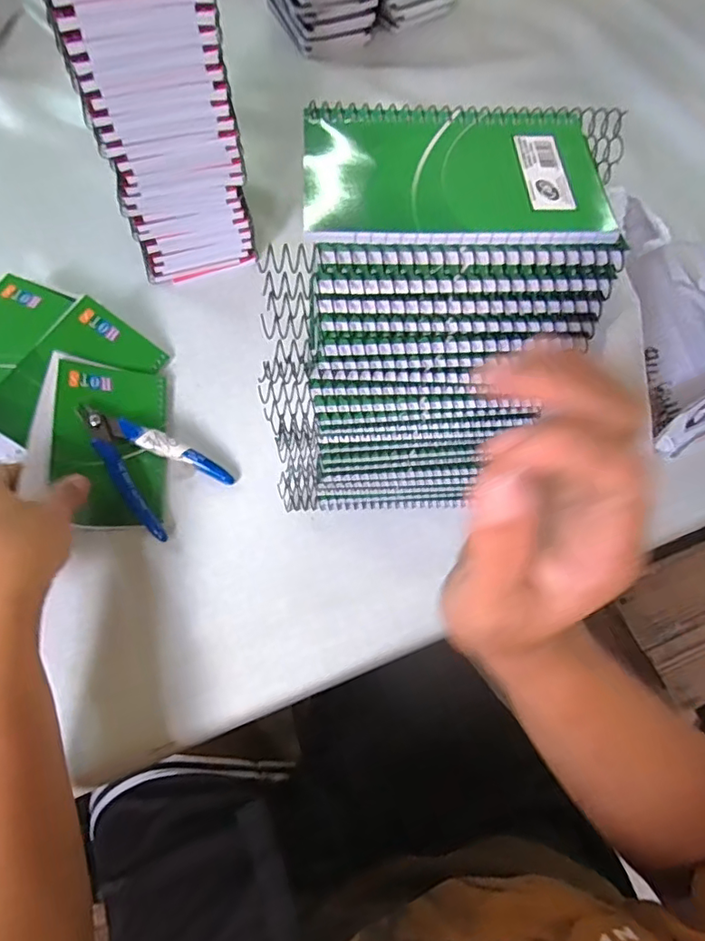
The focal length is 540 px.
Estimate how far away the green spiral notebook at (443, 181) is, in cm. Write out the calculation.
Opposite edges: (303, 163), (616, 163)
Physical size: about 13.8 cm
Apparent size = 616 - 303 = 313 px
Distance = focal length * physical size / apparent size = 540 * 13.8 / 313 = 23.8 cm
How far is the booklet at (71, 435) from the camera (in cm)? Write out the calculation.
Opposite edges: (91, 362), (92, 528)
Physical size: about 12.5 cm
Apparent size = sqrt((92 - 91)^2 + (528 - 362)^2) = 166 px
Distance = focal length * physical size / apparent size = 540 * 12.5 / 166 = 40.7 cm
